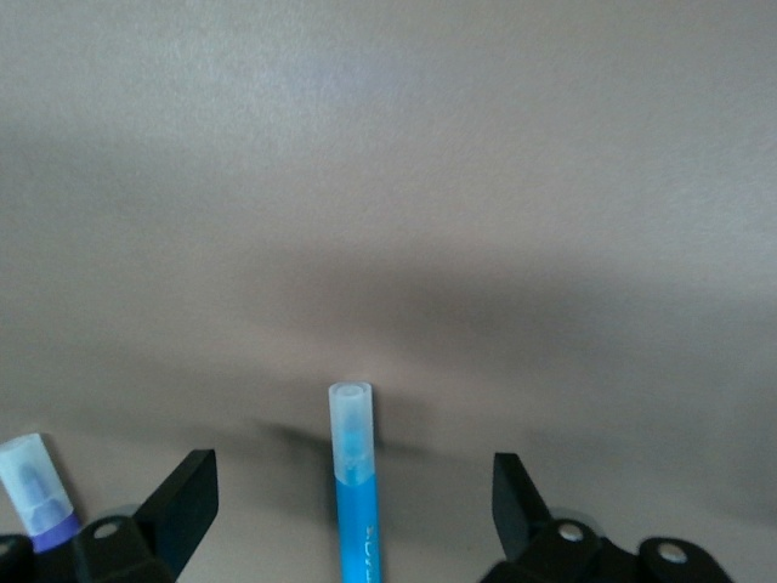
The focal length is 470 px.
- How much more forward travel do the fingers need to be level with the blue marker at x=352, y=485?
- Around 0.011 metres forward.
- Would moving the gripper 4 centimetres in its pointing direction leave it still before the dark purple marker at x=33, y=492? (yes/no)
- No
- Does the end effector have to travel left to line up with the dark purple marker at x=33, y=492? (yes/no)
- Yes
